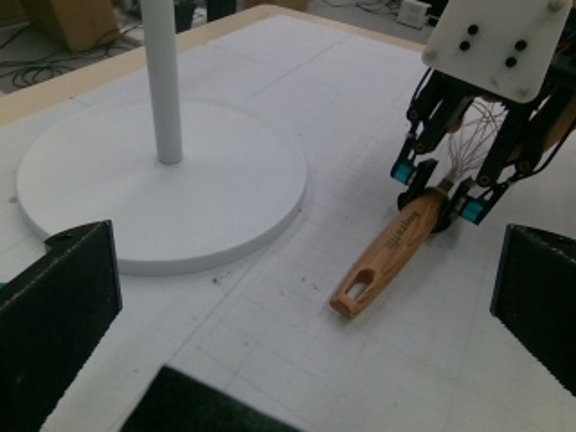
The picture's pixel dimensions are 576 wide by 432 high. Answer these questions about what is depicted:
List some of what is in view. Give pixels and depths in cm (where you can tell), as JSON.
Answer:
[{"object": "wires", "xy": [472, 126]}, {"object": "handle", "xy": [389, 245], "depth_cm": 24.0}]

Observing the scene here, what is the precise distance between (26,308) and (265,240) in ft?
0.638

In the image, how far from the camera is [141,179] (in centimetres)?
27.4

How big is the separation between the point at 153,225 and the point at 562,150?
39.7 cm

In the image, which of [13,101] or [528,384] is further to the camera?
[13,101]

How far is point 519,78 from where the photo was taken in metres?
0.180

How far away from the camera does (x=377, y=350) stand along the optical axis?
210 millimetres

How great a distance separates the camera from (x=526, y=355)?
21.9 cm

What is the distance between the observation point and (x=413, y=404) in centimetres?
19.0

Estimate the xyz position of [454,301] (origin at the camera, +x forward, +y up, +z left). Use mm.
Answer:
(241, -52, -100)

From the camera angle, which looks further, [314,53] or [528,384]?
[314,53]

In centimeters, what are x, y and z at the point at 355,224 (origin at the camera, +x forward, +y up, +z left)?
(28.1, -0.6, -4.7)

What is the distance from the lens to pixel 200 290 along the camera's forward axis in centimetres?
22.2

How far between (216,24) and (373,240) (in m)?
0.454

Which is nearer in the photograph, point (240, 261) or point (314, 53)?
point (240, 261)

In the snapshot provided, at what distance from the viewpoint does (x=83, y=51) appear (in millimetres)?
1961

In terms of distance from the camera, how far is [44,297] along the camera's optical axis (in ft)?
0.214

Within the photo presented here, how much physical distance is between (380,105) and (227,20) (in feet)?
1.008
